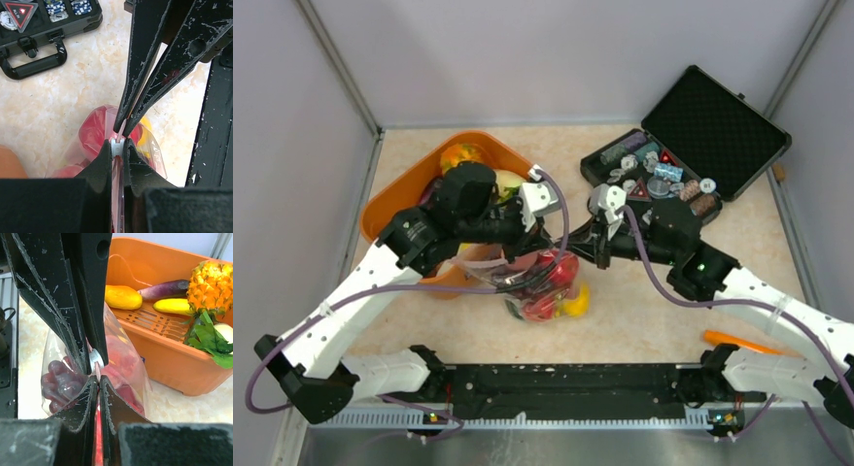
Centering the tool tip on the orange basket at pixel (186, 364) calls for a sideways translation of 13.7 centimeters to the right.
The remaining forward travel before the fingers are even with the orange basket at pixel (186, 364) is 12.4 centimeters.
